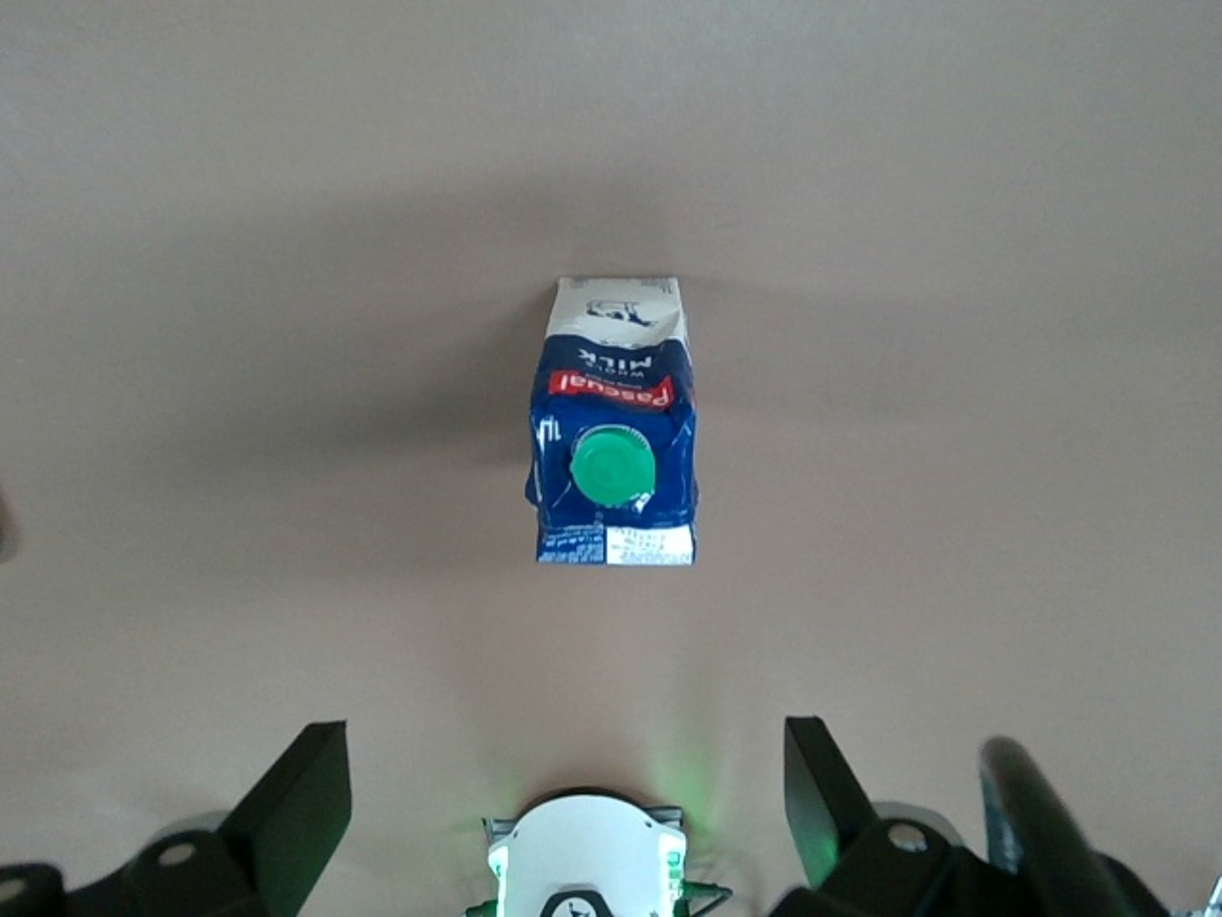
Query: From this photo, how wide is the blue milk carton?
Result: roughly 6.8 centimeters
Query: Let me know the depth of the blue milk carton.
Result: roughly 30.4 centimeters
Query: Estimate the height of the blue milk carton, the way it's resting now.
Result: roughly 20.2 centimeters
